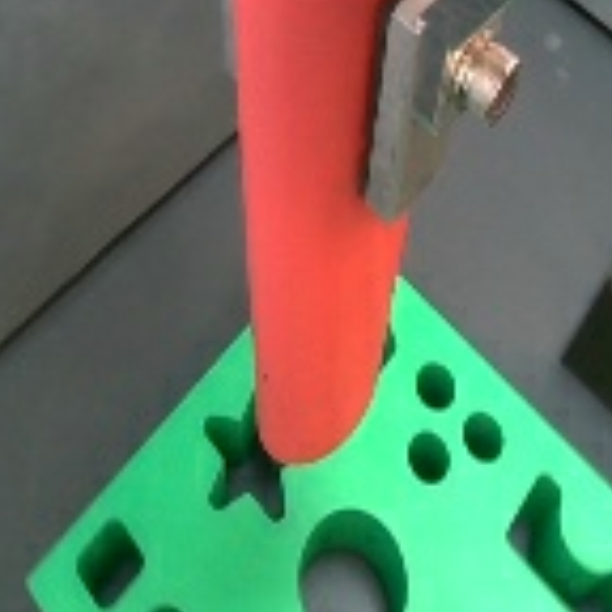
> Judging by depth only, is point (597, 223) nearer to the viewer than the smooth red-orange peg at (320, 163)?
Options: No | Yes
No
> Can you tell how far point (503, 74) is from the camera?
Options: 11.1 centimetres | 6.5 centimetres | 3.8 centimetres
11.1 centimetres
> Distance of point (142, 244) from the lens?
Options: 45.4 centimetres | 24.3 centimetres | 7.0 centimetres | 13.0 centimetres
45.4 centimetres
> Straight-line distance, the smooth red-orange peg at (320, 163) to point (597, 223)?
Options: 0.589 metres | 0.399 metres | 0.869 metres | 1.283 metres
0.399 metres
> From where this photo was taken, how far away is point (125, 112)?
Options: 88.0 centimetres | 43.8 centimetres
43.8 centimetres
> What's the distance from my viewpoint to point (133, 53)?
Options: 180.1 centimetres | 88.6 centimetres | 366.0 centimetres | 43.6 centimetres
43.6 centimetres
